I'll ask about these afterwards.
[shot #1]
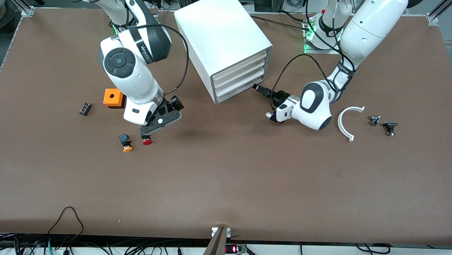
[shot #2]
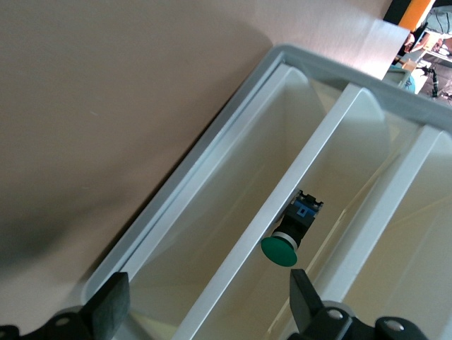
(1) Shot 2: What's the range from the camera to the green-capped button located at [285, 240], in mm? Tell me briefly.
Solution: Approximately 235 millimeters.
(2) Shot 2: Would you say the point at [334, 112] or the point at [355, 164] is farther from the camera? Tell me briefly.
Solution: That would be the point at [355, 164].
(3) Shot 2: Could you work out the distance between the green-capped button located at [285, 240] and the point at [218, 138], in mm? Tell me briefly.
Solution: Around 105 millimeters.
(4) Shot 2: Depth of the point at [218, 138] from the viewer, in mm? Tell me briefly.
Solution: It's about 236 millimeters away.
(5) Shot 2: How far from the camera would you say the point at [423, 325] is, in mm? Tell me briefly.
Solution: Looks like 209 millimeters.
